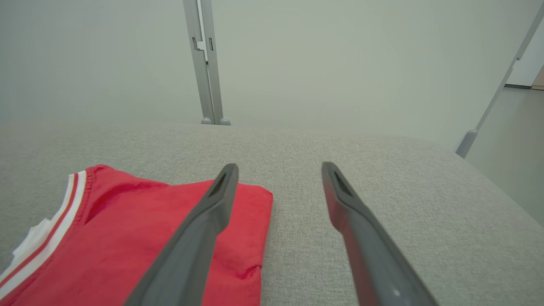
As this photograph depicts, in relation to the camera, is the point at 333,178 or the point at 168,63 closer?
the point at 333,178

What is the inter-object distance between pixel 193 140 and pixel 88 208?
0.191m

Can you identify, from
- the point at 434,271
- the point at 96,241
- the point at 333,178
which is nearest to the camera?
the point at 333,178

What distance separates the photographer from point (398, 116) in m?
0.741

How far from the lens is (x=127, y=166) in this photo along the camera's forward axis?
0.295 metres

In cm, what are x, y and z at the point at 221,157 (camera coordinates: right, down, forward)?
(-7.7, 0.8, 32.2)

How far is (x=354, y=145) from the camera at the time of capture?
1.240ft

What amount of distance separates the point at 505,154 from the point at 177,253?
4.130ft

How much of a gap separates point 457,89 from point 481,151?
1.077 feet

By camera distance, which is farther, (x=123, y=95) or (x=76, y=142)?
(x=123, y=95)

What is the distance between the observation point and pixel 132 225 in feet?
0.611

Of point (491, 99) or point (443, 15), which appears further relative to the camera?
point (491, 99)

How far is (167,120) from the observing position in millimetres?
780

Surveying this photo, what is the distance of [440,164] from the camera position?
349 mm

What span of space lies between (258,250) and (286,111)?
2.023 ft

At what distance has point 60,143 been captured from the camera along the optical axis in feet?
1.146

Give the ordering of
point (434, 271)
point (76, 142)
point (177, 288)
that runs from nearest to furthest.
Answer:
point (177, 288), point (434, 271), point (76, 142)

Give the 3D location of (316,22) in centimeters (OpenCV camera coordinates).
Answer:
(12.8, -37.4, 59.3)

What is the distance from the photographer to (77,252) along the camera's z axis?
0.159 meters

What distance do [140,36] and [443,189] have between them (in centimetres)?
83.4

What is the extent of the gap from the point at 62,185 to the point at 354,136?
466 mm

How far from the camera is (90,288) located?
14.1 cm

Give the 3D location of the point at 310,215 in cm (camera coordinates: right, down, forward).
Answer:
(4.4, 7.0, 23.6)
